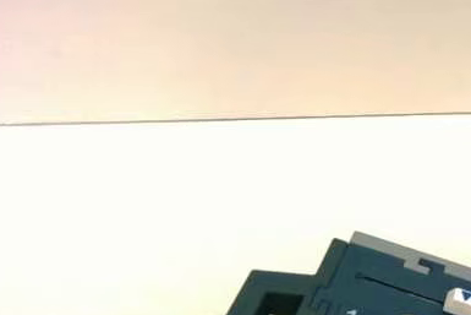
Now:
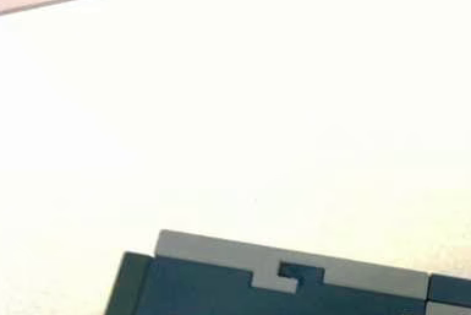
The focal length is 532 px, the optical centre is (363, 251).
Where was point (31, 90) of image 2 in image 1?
[243, 164]
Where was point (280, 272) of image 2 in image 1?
[420, 263]
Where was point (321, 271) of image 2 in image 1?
[442, 266]
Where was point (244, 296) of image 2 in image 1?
[398, 271]
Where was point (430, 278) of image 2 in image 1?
out of view
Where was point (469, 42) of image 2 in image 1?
out of view
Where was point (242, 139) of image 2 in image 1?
[374, 214]
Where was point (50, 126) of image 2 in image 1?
[253, 186]
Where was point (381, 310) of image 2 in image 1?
out of view
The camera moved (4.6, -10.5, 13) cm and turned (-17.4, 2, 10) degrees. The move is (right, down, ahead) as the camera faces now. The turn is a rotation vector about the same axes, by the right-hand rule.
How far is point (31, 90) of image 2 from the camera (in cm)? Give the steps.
Same point in image 1: (243, 164)
Lens distortion: small
Without the rotation = (243, 164) rotated by (17.4, -2, -10) degrees = (181, 10)
Parallax in x = 181 − 31 = 150 px
Pixels from centre = 181 − 363 = -182 px
Depth = (focal length × move right − pixels from centre × move ahead) ÷ parallax = (532 × 4.6 − (-182) × 13) ÷ 150 = (2447.2 − (-2366)) ÷ 150 = 4813.2 ÷ 150 = 32.1 cm
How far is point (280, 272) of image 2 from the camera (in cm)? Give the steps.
Same point in image 1: (420, 263)
Lens distortion: small
Without the rotation = (420, 263) rotated by (17.4, -2, -10) degrees = (390, 89)
Parallax in y = 89 − 272 = -183 px
Pixels from centre = 89 − 251 = -162 px
Depth = (focal length × move down − pixels from centre × move ahead) ÷ parallax = (532 × (-10.5) − (-162) × 13) ÷ (-183) = (-5586 − (-2106)) ÷ (-183) = -3480 ÷ (-183) = 19.0 cm
